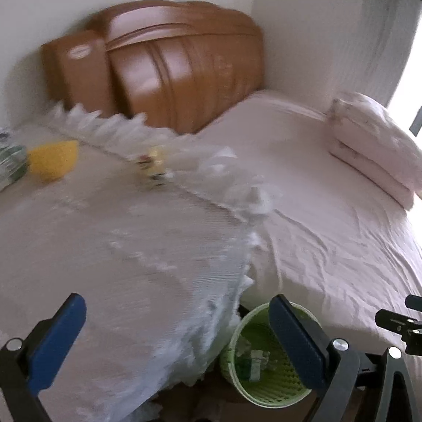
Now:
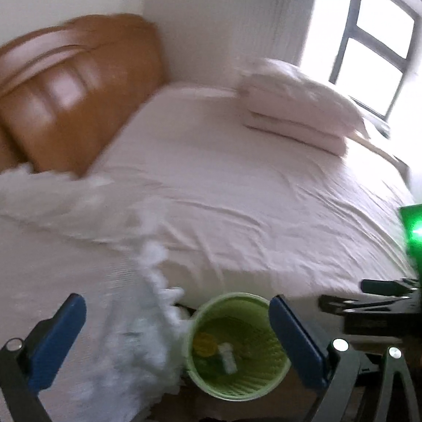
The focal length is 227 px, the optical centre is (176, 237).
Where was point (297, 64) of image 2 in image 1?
[386, 107]
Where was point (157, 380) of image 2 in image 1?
[193, 364]
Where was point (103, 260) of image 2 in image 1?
[220, 224]
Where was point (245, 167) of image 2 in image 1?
[323, 191]
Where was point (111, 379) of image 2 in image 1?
[173, 345]
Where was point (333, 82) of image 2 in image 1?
[415, 135]
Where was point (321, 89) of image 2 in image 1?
[405, 138]
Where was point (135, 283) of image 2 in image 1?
[236, 257]
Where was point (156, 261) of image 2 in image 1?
[253, 244]
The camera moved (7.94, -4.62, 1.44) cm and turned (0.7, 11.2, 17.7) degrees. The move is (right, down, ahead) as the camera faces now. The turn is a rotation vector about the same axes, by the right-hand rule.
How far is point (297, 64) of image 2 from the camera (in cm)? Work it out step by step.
Same point in image 1: (386, 107)
Lens distortion: too large to triangulate
Depth by eye ≈ 120.6 cm
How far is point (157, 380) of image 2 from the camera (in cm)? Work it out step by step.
Same point in image 1: (193, 364)
Lens distortion: too large to triangulate
Depth by eye ≈ 44.8 cm
